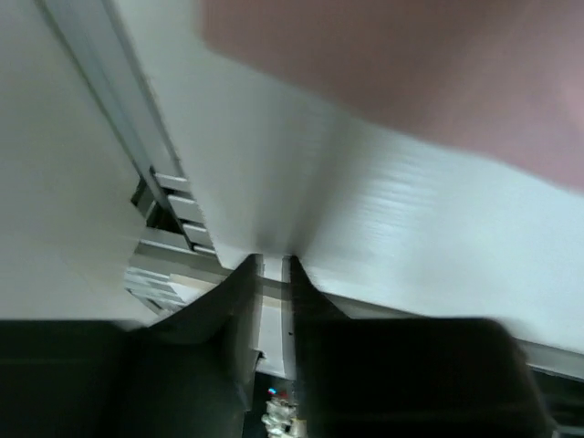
<question>ok so the spot at pixel (238, 237) and the spot at pixel (432, 234), which one is further away from the camera in this shot</question>
<answer>The spot at pixel (238, 237)</answer>
<question>What's the distance to the spot at pixel (324, 363) from the camera position?</question>
<answer>3.2 cm</answer>
<question>Give me the depth of the spot at pixel (110, 239).</question>
<answer>21.1 cm</answer>
<question>Report the point-to-point distance between the spot at pixel (382, 174) and the spot at pixel (215, 353).</question>
<answer>5.5 cm</answer>
<question>Would you say the spot at pixel (215, 353) or the spot at pixel (382, 174) is farther from the camera?</question>
<answer>The spot at pixel (382, 174)</answer>
